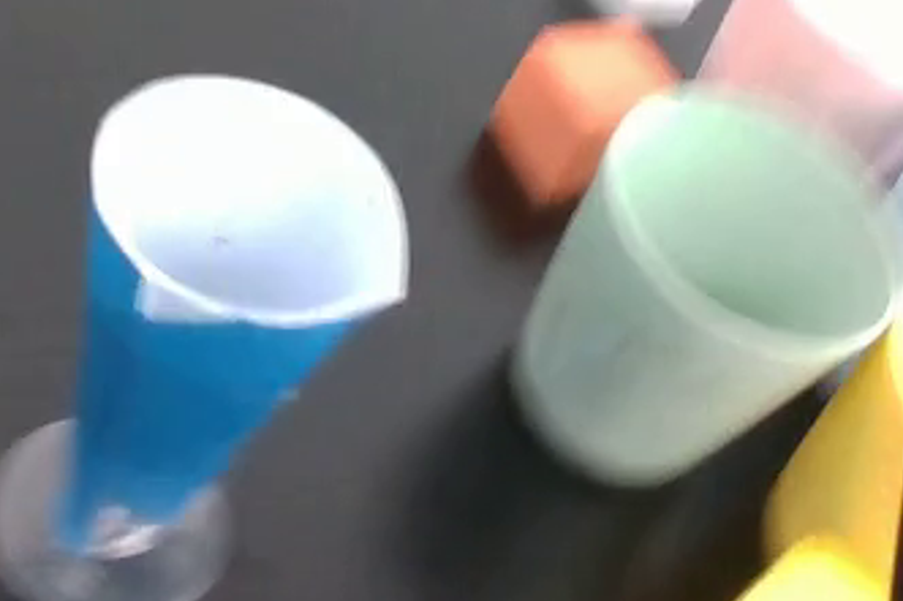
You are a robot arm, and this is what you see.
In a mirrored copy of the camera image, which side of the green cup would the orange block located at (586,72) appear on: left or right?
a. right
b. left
a. right
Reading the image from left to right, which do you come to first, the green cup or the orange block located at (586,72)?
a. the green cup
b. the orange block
b. the orange block
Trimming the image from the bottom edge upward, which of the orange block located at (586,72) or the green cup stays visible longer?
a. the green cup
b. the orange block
b. the orange block
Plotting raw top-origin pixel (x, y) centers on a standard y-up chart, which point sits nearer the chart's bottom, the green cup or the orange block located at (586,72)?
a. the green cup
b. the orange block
b. the orange block
